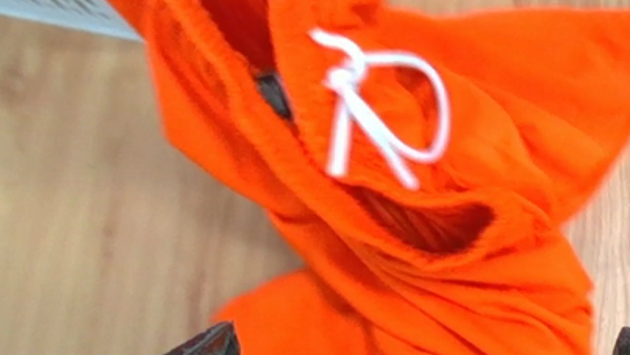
Q1. What is the distance between the camera and the point at (555, 240)?
A1. Roughly 14.7 in.

Q2. depth of the point at (72, 36)
A2. Roughly 23.1 in.

Q3. Would you say the point at (175, 277) is behind the point at (427, 304), depth-wise, from the camera's view?
A3. Yes.

Q4. distance from camera to the point at (97, 7)?
A4. Roughly 21.2 in.

Q5. Which one is farther, camera-wise: the point at (571, 86) or the point at (225, 191)?
A5. The point at (225, 191).

